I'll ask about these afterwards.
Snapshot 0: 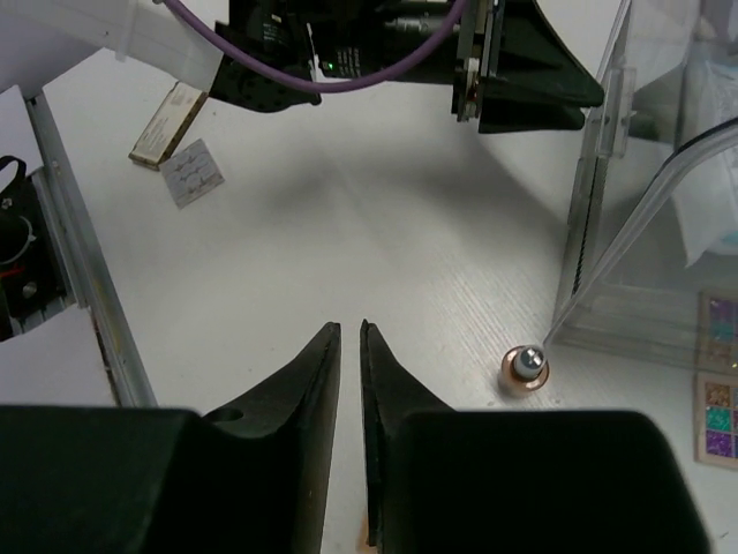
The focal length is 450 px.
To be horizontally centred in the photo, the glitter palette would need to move left.
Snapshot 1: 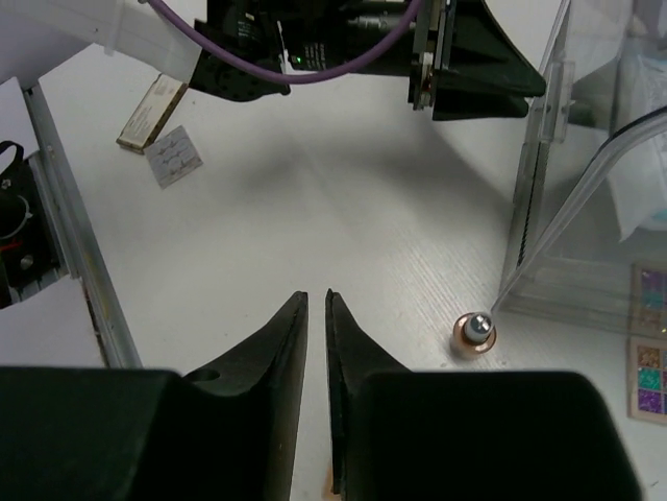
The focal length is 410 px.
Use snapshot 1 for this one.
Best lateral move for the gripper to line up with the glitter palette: right.
